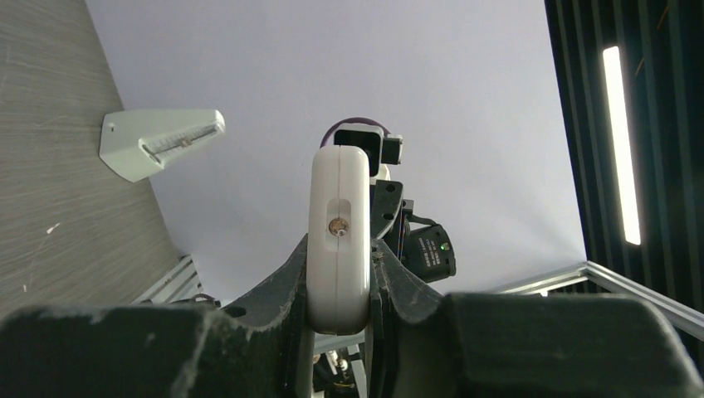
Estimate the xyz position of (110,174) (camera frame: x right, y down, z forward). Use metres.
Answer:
(-0.419, -0.044, 0.618)

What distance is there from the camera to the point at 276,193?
0.81 metres

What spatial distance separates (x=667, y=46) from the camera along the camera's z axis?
6.026 ft

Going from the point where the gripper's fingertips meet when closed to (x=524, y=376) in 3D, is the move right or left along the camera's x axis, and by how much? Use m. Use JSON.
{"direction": "right", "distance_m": 0.018}

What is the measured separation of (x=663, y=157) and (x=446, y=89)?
1856 mm

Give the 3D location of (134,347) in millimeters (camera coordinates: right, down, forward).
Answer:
(-19, 13, 32)

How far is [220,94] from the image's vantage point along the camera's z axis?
2.500ft

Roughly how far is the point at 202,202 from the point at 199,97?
0.748ft

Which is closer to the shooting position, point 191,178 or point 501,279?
point 191,178

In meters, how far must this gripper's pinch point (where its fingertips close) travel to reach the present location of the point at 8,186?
0.49

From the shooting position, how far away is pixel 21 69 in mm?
486

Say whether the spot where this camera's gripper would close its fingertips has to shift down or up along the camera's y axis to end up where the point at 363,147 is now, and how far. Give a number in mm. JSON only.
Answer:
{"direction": "up", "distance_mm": 65}

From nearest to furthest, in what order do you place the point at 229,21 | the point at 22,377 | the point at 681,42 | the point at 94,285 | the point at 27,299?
the point at 22,377 → the point at 27,299 → the point at 94,285 → the point at 229,21 → the point at 681,42

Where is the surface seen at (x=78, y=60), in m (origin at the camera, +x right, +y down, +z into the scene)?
(-0.472, -0.239, 0.611)

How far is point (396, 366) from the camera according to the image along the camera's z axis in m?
0.07

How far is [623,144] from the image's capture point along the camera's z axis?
210.6 cm

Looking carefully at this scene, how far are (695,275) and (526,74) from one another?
1.99 meters

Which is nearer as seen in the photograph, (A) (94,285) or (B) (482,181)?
(A) (94,285)

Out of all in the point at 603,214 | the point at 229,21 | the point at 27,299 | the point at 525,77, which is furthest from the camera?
the point at 603,214

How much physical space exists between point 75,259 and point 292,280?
543 millimetres

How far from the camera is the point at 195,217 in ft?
2.63

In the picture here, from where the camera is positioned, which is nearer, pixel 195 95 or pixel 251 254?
pixel 195 95

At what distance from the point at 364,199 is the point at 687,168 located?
2.47m

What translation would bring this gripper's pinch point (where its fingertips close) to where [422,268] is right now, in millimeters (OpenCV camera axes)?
(71, 47, 195)

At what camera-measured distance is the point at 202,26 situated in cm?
73.7

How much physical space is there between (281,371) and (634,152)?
8.538ft

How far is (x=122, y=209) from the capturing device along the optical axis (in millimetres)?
626
